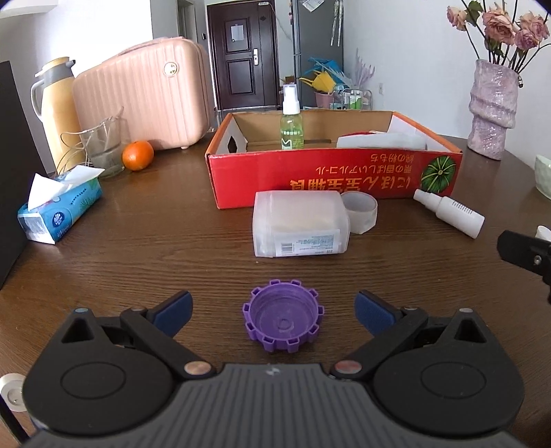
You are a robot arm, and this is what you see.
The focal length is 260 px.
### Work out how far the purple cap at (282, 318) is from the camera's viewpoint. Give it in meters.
about 0.172 m

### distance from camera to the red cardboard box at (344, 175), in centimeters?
about 28.1 cm

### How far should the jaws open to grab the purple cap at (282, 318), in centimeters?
about 5.3 cm

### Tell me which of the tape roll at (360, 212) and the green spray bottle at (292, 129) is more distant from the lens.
the green spray bottle

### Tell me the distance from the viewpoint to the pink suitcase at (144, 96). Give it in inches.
about 16.2 in

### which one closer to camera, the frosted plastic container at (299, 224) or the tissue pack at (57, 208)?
the frosted plastic container

